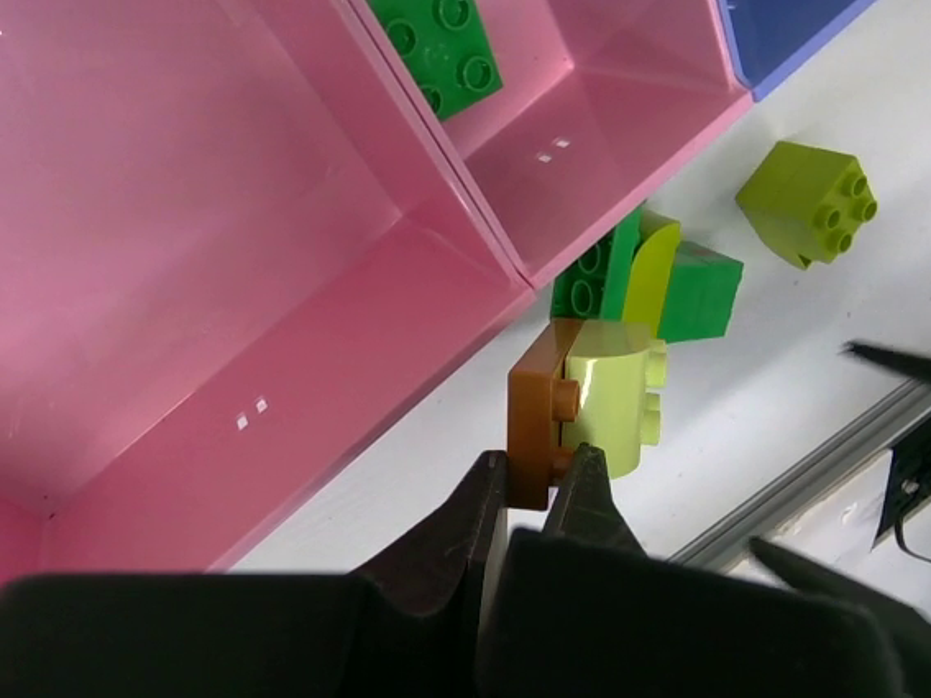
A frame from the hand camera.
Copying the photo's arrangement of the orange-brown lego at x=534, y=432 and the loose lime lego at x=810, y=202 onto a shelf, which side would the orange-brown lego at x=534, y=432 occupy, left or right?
left

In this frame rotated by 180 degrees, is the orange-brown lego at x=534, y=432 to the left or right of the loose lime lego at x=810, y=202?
right

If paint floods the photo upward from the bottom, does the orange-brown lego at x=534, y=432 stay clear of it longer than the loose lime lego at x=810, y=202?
no

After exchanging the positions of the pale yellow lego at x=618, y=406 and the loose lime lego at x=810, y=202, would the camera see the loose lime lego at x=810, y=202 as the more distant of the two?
no

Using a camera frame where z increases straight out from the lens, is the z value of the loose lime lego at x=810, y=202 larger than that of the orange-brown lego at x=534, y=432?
yes

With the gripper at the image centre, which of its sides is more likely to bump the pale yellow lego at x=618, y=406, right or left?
right

